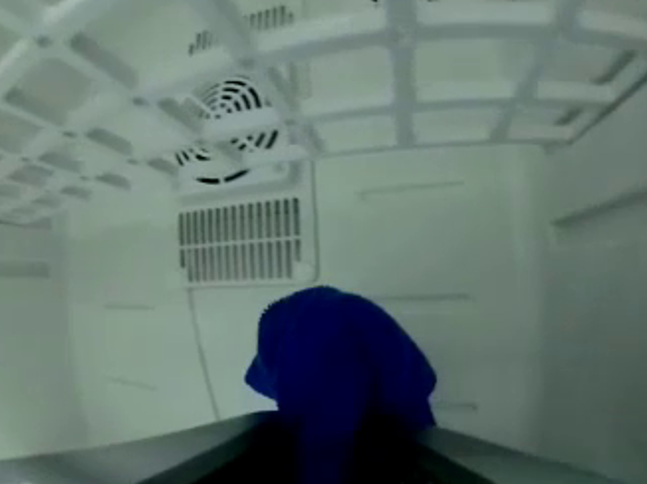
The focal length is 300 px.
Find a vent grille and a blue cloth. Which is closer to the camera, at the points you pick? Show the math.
Vent grille: at (249, 241), depth ≈ 18.0 cm
Blue cloth: at (336, 365), depth ≈ 8.9 cm
Comparison: 8.9 < 18.0
Answer: blue cloth
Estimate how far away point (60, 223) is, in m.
0.209
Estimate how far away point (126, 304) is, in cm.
20.3
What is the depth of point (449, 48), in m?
0.148
